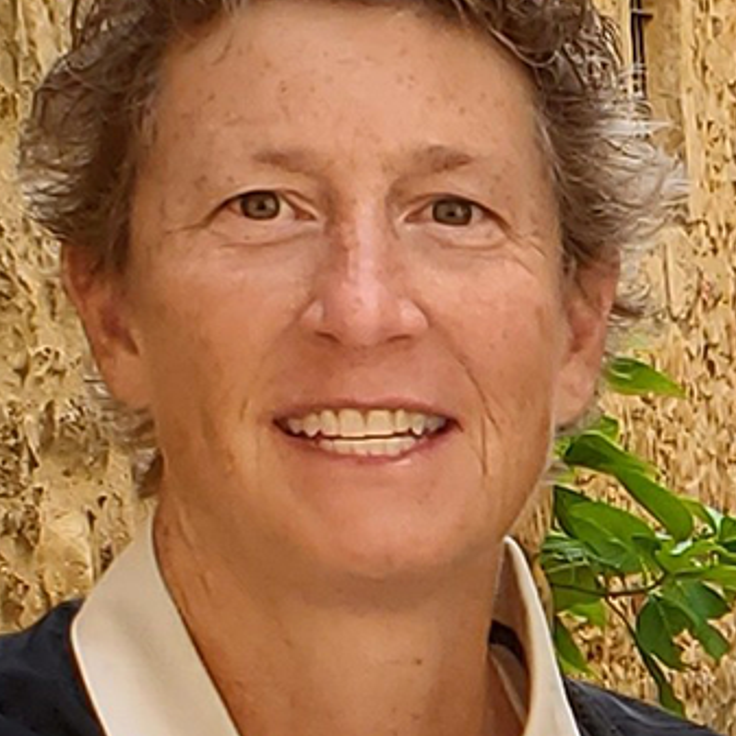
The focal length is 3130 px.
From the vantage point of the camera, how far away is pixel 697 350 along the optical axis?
9289mm

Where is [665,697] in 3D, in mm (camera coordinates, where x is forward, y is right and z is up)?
(6530, 618, -686)

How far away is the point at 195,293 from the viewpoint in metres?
1.55

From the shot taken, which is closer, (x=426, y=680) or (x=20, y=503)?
(x=426, y=680)

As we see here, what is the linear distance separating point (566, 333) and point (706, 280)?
7854 millimetres

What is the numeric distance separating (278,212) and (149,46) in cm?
12

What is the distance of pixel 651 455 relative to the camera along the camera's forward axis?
8660mm

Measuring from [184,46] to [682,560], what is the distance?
5178 mm

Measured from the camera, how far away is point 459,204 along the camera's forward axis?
5.11ft

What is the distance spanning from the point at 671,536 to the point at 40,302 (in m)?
3.16

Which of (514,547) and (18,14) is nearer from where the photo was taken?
(514,547)

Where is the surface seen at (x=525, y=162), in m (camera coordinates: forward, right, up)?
(1.59, 0.08, 0.10)

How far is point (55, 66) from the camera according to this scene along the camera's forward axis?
5.53 ft

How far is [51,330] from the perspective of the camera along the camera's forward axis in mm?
3890

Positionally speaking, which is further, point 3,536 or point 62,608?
point 3,536

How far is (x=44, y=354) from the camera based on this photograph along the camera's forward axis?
3.88 m

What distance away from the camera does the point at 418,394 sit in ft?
5.03

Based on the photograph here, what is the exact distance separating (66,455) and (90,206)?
2332 mm

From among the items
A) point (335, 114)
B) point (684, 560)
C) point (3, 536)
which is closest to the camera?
point (335, 114)

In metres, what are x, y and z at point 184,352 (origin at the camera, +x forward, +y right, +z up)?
(1.56, -0.09, 0.01)

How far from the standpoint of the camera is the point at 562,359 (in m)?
1.68

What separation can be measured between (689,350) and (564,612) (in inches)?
118

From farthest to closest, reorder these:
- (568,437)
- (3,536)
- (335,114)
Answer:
(3,536) → (568,437) → (335,114)
